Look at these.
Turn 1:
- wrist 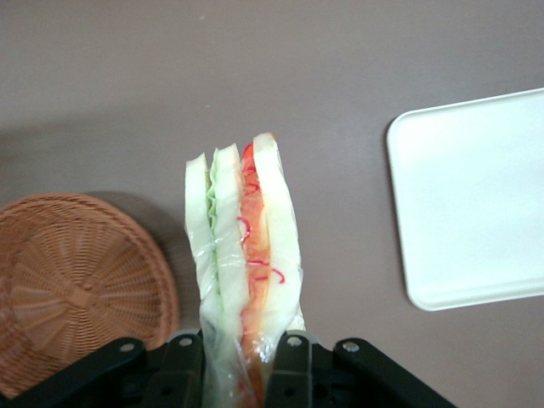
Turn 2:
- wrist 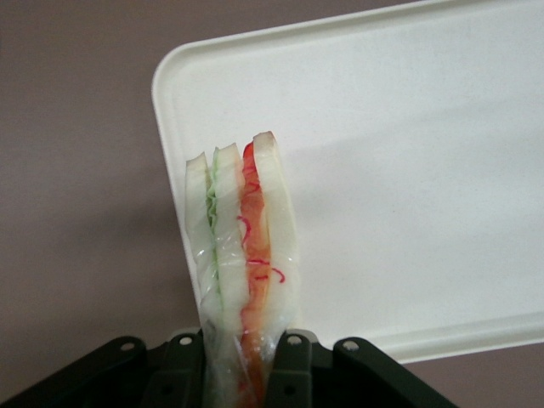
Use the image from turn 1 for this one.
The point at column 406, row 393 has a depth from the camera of 89 mm.
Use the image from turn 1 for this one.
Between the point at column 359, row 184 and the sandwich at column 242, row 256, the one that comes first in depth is the sandwich at column 242, row 256.
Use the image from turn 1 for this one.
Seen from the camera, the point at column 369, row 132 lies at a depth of 429 mm.
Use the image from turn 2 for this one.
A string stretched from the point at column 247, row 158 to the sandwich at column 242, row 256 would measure 55 mm.
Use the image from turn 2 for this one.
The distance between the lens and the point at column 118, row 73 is 241 mm.
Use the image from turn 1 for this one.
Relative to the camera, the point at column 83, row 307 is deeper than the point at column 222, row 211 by 305 mm.
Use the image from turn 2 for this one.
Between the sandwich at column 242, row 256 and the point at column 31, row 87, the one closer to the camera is the sandwich at column 242, row 256.
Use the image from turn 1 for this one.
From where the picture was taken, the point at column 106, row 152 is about 447 mm away.
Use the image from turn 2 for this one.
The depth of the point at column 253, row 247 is 143 mm.
